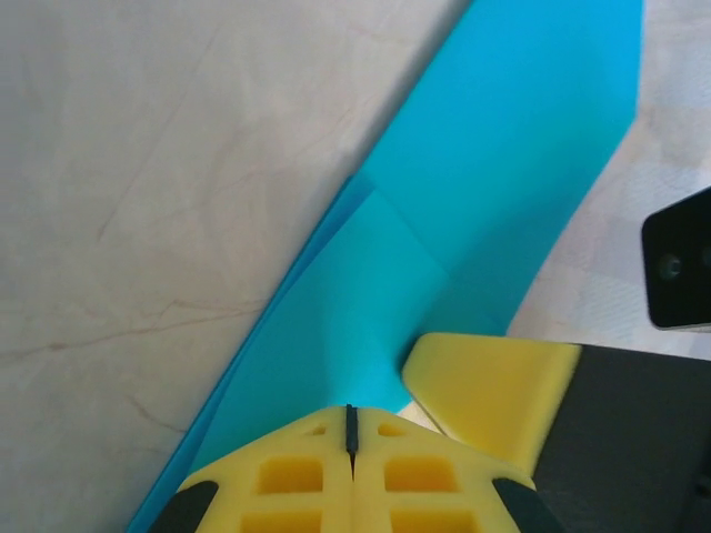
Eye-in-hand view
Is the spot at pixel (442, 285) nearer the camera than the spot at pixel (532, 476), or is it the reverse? spot at pixel (532, 476)
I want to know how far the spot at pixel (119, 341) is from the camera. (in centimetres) 6.7
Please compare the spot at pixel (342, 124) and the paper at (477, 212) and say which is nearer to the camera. spot at pixel (342, 124)
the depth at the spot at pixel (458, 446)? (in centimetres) 7.2
